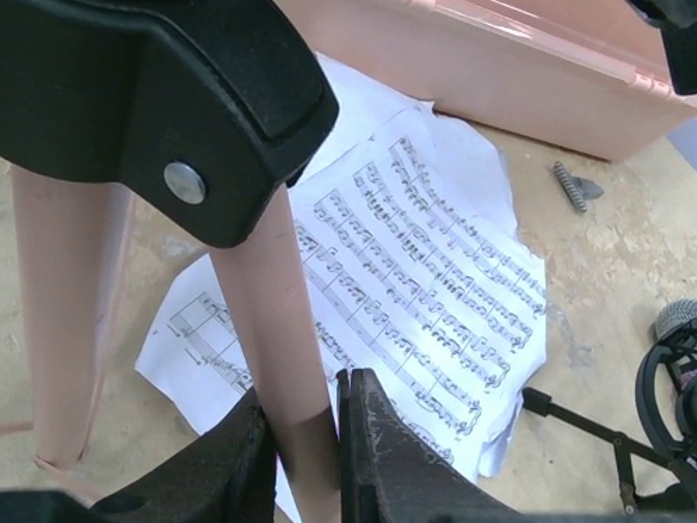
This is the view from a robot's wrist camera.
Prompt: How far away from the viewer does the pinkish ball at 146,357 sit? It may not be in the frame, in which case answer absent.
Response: absent

